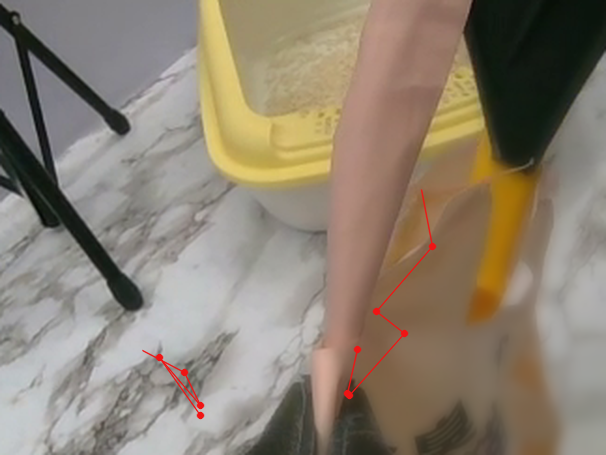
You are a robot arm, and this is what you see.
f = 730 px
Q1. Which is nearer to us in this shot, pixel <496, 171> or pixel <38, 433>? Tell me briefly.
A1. Pixel <496, 171>, by the look of it.

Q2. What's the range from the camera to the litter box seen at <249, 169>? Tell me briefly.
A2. Roughly 500 mm.

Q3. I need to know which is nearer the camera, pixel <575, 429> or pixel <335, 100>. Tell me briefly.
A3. That would be pixel <575, 429>.

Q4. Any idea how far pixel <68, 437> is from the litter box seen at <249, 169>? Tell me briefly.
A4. Just about 215 mm.

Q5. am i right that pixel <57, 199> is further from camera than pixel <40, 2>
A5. nope

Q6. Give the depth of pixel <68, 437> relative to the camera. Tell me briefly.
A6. I'd say 486 mm.

